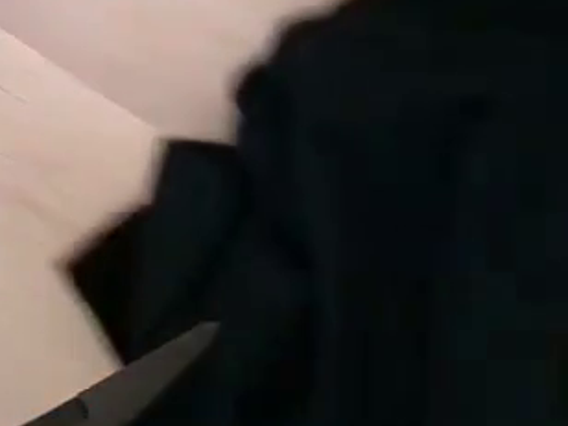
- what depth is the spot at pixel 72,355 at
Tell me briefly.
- Looks like 24 cm.
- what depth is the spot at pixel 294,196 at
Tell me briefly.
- Looks like 23 cm.
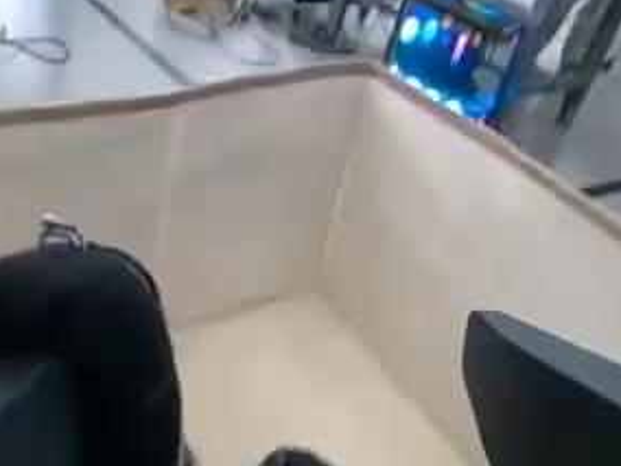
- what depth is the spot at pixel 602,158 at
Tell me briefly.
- Looks like 306 cm.
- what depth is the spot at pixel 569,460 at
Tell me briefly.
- Looks like 9 cm.
